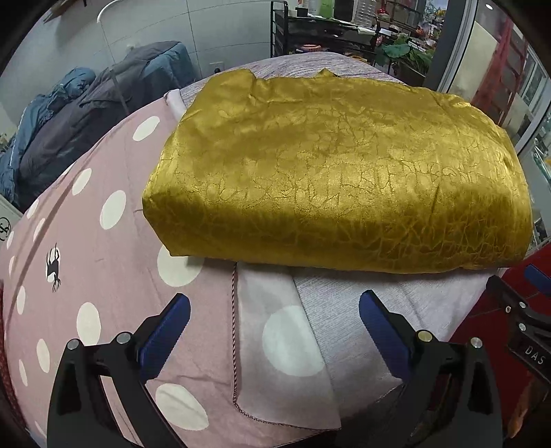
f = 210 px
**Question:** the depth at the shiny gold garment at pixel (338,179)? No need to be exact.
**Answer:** 154mm

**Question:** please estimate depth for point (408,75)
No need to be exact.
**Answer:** 1308mm

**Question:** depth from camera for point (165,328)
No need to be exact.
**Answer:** 81mm

